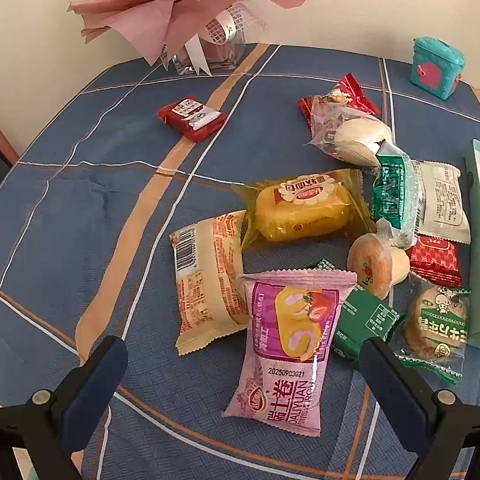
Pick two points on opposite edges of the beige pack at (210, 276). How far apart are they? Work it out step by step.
Real size ≈ 8.7 cm
Endpoints: (208, 218), (214, 340)
Size in the image = sqrt((214 - 208)^2 + (340 - 218)^2) = 122 px
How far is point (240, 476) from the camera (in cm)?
14.3
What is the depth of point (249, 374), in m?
0.15
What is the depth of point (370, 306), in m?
0.16
